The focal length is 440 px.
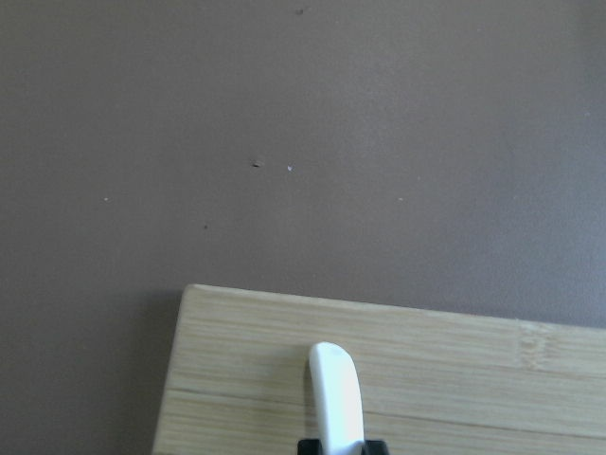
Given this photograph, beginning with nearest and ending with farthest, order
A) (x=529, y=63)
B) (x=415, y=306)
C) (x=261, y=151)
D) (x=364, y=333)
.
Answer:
1. (x=364, y=333)
2. (x=415, y=306)
3. (x=261, y=151)
4. (x=529, y=63)

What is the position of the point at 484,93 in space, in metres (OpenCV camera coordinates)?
(0.096, -0.071, 0.233)

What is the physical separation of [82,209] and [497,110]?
0.703 ft

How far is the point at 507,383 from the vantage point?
0.563 ft

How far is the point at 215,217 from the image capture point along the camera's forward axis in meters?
0.208

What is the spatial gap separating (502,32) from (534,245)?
0.123 metres

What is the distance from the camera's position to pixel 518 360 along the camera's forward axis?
0.174 meters

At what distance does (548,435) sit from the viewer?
0.166 meters

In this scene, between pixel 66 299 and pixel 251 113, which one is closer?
pixel 66 299

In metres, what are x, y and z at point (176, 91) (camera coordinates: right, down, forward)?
(-0.066, -0.070, 0.228)

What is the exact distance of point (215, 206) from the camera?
0.210m

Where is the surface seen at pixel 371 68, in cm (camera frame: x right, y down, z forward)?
(3.6, -8.4, 23.5)

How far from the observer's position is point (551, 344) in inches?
6.96

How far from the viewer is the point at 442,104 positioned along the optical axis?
9.05 inches

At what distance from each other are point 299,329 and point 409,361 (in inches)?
1.78

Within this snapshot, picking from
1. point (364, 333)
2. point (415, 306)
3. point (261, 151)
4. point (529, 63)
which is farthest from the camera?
point (529, 63)

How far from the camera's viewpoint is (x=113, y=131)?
220 millimetres

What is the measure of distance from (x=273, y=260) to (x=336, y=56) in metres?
0.117

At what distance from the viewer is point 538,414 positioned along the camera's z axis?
168 millimetres

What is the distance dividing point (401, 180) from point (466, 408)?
10.5 centimetres

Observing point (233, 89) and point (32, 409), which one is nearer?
point (32, 409)

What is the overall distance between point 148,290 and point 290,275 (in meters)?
0.064

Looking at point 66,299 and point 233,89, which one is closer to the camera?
point 66,299
